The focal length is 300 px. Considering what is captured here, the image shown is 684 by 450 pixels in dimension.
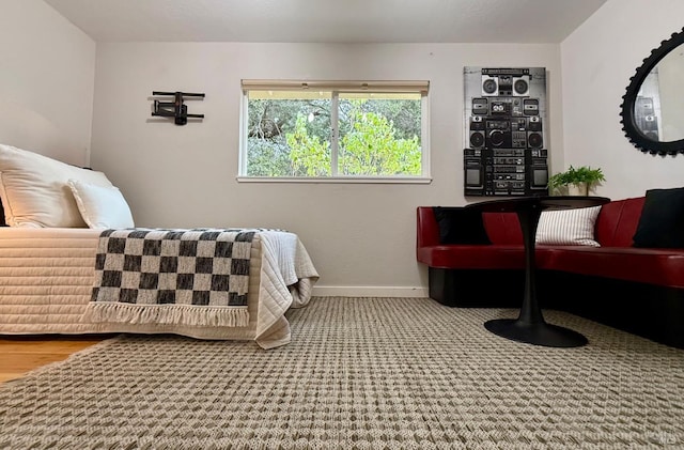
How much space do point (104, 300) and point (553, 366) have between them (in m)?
1.93

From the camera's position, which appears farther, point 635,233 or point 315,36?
point 315,36

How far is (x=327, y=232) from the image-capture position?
8.99 feet

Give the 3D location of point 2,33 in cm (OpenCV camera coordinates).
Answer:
(-229, -129, 201)

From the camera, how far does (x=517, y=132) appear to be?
9.05 feet

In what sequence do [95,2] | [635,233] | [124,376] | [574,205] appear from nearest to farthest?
[124,376], [574,205], [635,233], [95,2]

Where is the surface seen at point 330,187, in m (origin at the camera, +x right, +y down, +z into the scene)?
(-0.10, -0.35, 2.76)

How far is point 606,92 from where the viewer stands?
2402mm

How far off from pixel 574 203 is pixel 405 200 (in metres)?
1.47

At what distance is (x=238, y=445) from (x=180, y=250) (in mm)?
955

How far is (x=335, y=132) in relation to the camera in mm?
2877

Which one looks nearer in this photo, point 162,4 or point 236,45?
point 162,4

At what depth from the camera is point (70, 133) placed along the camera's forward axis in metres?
2.56

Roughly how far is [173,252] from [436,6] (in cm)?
256

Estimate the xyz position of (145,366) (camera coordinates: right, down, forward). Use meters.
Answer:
(-0.75, 0.54, 1.13)

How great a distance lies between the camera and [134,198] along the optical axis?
2.76 meters

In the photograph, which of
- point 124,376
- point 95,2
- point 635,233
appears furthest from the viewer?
point 95,2

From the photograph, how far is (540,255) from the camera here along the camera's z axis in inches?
82.7

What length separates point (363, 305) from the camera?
7.54 ft

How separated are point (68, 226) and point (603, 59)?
401 cm

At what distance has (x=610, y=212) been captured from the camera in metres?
2.16

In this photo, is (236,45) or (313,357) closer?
(313,357)

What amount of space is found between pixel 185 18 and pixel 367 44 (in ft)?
5.18
